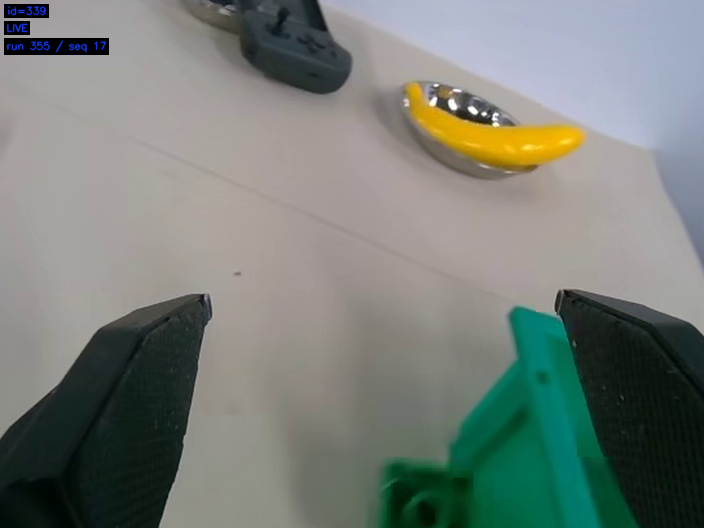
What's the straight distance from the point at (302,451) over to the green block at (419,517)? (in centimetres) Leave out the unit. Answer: 5.7
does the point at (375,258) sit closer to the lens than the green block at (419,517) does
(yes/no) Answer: No
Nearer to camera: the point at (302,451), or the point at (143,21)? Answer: point at (302,451)
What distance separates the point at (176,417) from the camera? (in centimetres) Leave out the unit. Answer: 8.6
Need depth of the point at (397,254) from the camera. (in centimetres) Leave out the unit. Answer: 34.6
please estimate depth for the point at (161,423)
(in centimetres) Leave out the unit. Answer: 7.8
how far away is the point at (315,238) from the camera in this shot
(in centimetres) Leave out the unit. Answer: 32.8
